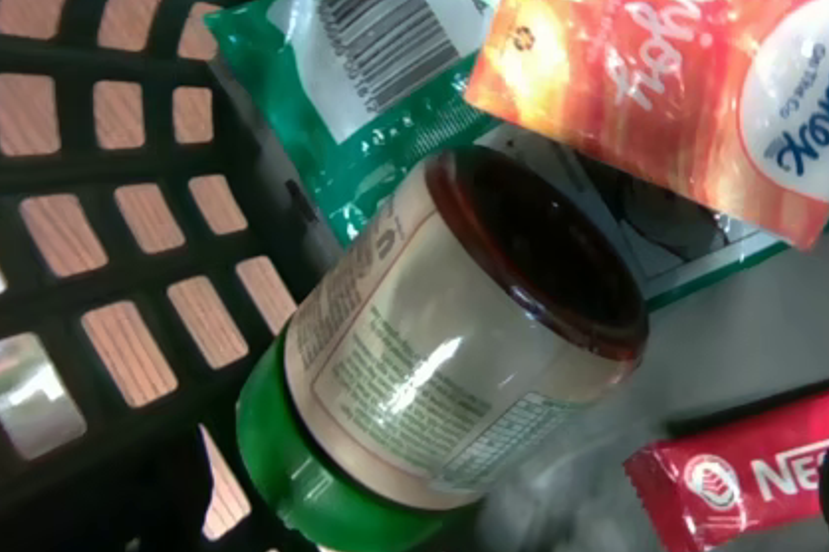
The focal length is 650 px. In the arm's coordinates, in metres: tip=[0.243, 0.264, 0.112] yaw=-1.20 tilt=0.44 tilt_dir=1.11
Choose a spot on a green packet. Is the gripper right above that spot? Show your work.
Green packet: at (350, 46)
Going straight down, the gripper lands at: (555, 387)
Gap right in the image ≈ -0.072 m
Gap up in the image ≈ 0.073 m
Image right, in the arm's axes = (cos(yaw), sin(yaw)) = (cos(-1.20), sin(-1.20)) = (0.362, -0.932)
Image up, in the arm's axes = (-sin(yaw), cos(yaw)) = (0.932, 0.362)
Move = gap right * image right + gap up * image up = -0.072 * (0.362, -0.932) + 0.073 * (0.932, 0.362) = (0.042, 0.094) m
Goal = tip + move = (0.243, 0.264) + (0.042, 0.094) = (0.285, 0.358) m
Length of the move = sqrt(0.042^2 + 0.094^2) = 0.103 m
Lined up (within 0.02 m)? 0.103 >= 0.02, so no
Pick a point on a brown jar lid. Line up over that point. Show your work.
Brown jar lid: at (534, 243)
Going straight down, the gripper lands at: (555, 387)
Gap right in the image ≈ -0.008 m
Gap up in the image ≈ 0.026 m
Image right, in the arm's axes = (cos(yaw), sin(yaw)) = (cos(-1.20), sin(-1.20)) = (0.362, -0.932)
Image up, in the arm's axes = (-sin(yaw), cos(yaw)) = (0.932, 0.362)
Move = gap right * image right + gap up * image up = -0.008 * (0.362, -0.932) + 0.026 * (0.932, 0.362) = (0.021, 0.017) m
Goal = tip + move = (0.243, 0.264) + (0.021, 0.017) = (0.264, 0.281) m
Length of the move = sqrt(0.021^2 + 0.017^2) = 0.027 m
Already lined up (within 0.02 m)? 0.027 >= 0.02, so no
